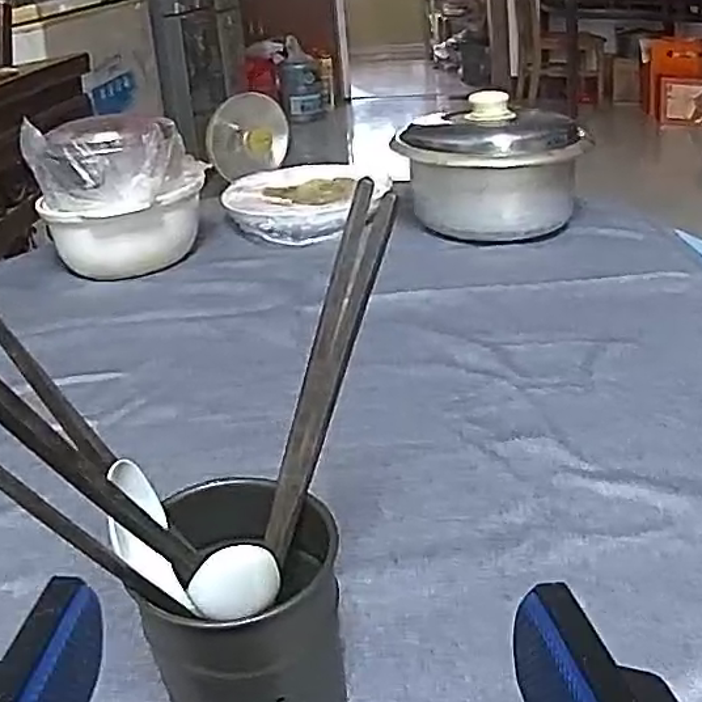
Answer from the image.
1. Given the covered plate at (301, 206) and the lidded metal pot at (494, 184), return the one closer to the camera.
the lidded metal pot
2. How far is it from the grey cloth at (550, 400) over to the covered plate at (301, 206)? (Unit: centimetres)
~44.6 centimetres
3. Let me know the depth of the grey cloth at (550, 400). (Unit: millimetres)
~530 millimetres
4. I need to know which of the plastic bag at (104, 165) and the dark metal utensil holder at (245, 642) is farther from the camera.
the plastic bag
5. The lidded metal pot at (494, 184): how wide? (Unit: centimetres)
~18.5 centimetres
